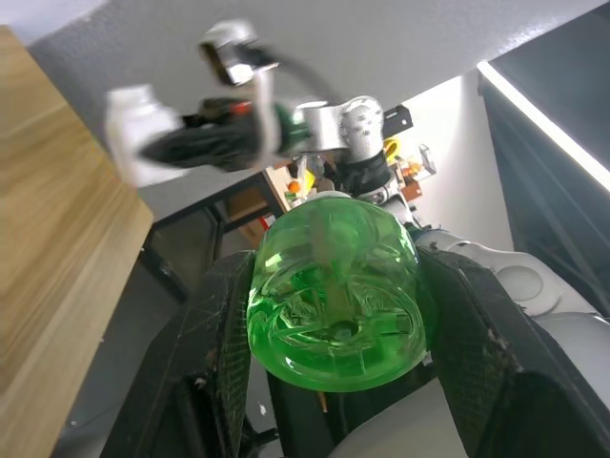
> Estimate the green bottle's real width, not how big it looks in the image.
Maybe 4 cm.
